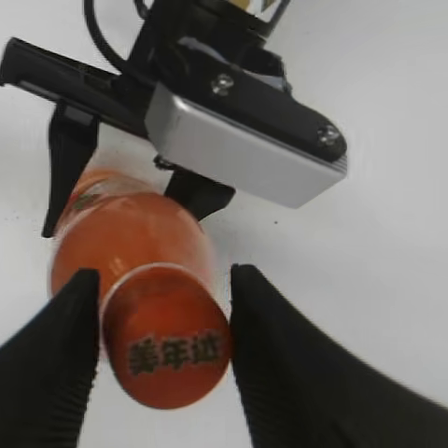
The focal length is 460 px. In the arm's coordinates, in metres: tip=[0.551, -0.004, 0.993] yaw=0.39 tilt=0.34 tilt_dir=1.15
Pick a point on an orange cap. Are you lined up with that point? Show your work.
Orange cap: pixel (166, 342)
Spot straight below the gripper: (165, 303)
Error right in the picture ≈ -0.005 m
Error up in the picture ≈ -0.001 m
Picture right, in the arm's axes = (cos(yaw), sin(yaw)) = (cos(0.39), sin(0.39)) = (0.925, 0.380)
Picture up, in the arm's axes = (-sin(yaw), cos(yaw)) = (-0.380, 0.925)
Move = error right * picture right + error up * picture up = -0.005 * (0.925, 0.380) + (-0.001) * (-0.380, 0.925) = (-0.004, -0.003) m
Target = tip + move = (0.551, -0.004) + (-0.004, -0.003) = (0.547, -0.007) m
Distance to move = sqrt((-0.004)^2 + (-0.003)^2) = 0.005 m
Lined up (within 0.02 m)? 0.005 < 0.02, so yes
